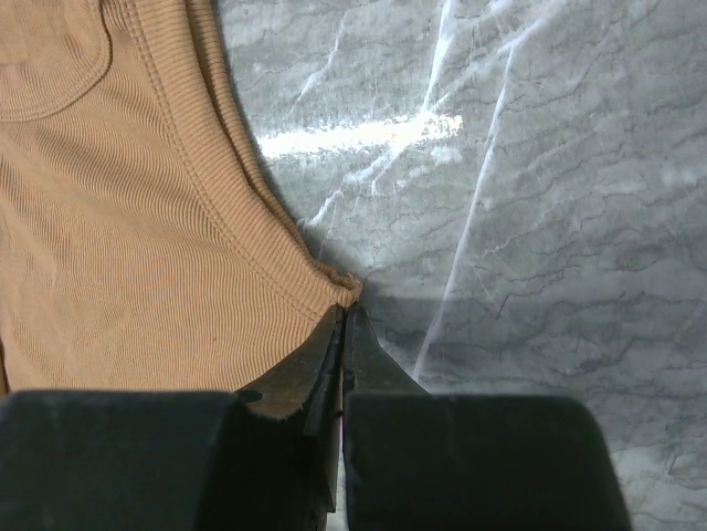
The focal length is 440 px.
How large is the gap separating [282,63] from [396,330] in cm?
9.6

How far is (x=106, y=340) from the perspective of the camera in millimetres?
204

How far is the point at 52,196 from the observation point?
19.2cm

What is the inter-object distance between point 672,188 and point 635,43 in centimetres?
3.6

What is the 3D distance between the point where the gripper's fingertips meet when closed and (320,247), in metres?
0.03

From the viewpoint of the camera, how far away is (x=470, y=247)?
0.13 m

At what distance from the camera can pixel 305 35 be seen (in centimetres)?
13.5

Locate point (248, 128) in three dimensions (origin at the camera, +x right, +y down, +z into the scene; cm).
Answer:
(-4.0, -4.7, 15.2)

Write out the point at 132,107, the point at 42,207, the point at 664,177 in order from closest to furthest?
the point at 664,177, the point at 132,107, the point at 42,207

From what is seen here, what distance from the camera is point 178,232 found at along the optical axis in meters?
0.17

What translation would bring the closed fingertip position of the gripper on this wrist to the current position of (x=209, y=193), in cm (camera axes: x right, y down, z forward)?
(-4.9, -4.3, 0.5)

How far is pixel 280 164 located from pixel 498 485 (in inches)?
5.36

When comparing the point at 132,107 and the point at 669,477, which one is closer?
the point at 669,477

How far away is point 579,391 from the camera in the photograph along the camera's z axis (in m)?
0.13

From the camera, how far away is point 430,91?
0.12 metres

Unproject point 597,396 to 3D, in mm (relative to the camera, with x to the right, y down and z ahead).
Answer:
(69, 39, 127)

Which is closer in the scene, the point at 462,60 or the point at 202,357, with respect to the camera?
the point at 462,60

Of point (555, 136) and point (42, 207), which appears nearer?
point (555, 136)

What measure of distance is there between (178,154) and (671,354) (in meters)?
0.17

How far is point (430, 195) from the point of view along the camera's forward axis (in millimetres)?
132

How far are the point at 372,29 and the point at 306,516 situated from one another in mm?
124

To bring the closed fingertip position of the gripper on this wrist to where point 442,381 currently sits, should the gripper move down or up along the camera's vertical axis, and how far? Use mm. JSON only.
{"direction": "down", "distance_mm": 21}

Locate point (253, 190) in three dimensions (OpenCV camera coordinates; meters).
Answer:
(-0.038, -0.025, 0.151)

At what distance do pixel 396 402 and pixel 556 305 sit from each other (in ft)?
0.35

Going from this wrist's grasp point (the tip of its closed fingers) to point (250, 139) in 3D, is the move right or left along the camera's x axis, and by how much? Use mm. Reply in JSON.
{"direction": "left", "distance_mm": 34}

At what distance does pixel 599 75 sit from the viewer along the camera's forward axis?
108 millimetres

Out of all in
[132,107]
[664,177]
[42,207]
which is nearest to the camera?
[664,177]
